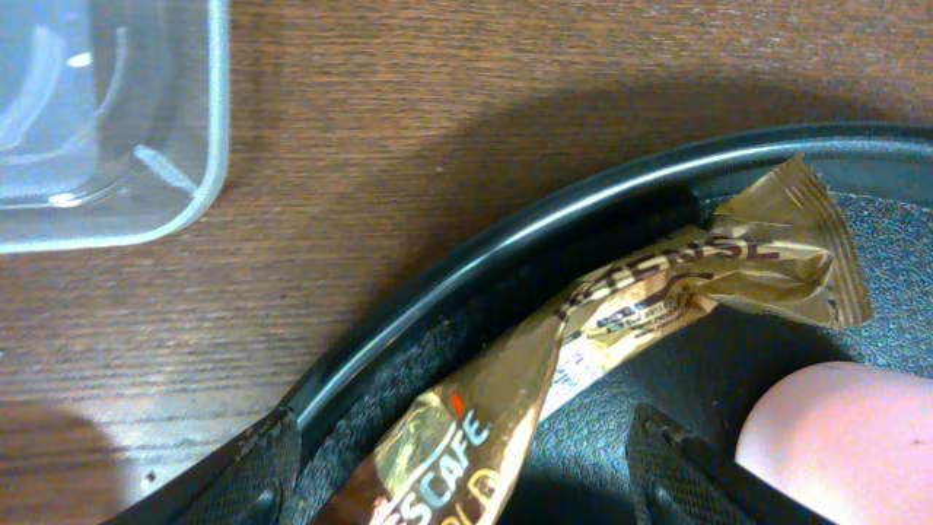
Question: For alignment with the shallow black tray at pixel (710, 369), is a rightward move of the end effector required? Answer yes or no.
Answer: yes

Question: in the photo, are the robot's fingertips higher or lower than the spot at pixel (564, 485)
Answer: The robot's fingertips are higher in the photo.

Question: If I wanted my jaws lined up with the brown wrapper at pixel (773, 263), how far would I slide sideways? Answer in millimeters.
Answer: For the brown wrapper at pixel (773, 263): 69 mm right.

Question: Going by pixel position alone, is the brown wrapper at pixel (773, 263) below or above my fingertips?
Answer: The brown wrapper at pixel (773, 263) appears above the fingertips in the image.

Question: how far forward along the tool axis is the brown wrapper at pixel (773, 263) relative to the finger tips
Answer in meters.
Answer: Around 0.023 m to go.

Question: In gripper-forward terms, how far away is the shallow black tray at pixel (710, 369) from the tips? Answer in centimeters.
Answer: Estimated 4.0 cm.

